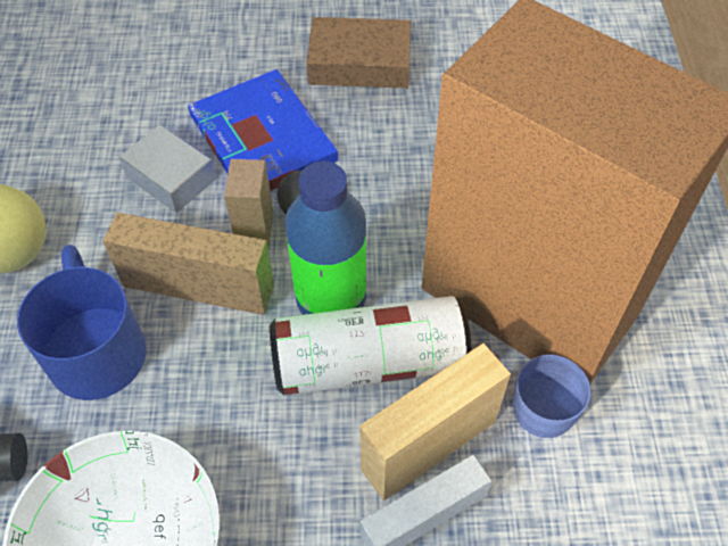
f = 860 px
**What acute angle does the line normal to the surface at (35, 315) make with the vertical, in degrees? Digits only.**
90

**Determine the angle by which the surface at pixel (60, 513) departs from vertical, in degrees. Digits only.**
32

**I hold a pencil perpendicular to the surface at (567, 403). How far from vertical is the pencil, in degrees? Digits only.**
0

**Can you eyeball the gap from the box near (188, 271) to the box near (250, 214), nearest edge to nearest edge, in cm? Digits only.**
2.7

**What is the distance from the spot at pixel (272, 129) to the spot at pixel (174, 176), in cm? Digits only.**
9.6

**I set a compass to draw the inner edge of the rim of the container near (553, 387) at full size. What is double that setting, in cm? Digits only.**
4.7

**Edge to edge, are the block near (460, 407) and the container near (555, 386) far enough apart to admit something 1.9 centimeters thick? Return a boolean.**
false

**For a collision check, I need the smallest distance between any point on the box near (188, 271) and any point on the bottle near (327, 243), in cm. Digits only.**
1.7

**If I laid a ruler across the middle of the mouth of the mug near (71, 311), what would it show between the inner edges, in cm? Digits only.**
6.9

